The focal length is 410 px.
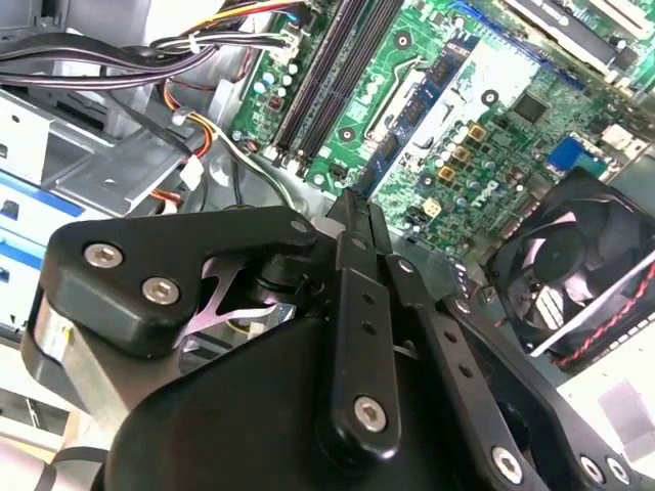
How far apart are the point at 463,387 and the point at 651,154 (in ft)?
0.867

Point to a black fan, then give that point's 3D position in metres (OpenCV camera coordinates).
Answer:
(583, 276), at (0.143, 0.019, 0.222)

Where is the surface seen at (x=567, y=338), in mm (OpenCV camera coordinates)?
(130, 52, 216)

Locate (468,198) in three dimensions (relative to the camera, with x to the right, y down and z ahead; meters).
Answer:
(0.116, -0.035, 0.331)

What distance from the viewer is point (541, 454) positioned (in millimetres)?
88

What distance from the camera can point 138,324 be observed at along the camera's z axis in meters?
0.069

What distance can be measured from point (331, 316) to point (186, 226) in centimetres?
3.9

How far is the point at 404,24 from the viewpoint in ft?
0.879

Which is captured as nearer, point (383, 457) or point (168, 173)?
point (383, 457)

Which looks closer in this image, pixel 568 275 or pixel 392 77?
pixel 568 275

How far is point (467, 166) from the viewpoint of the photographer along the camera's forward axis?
1.039ft

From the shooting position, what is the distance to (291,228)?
0.377 feet

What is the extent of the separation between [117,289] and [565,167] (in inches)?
12.87

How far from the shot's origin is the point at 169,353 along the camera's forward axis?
7.6cm

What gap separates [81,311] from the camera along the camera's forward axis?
7.2cm

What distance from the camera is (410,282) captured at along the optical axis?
0.121m

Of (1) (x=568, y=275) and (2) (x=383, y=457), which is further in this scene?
(1) (x=568, y=275)

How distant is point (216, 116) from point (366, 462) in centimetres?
29.8
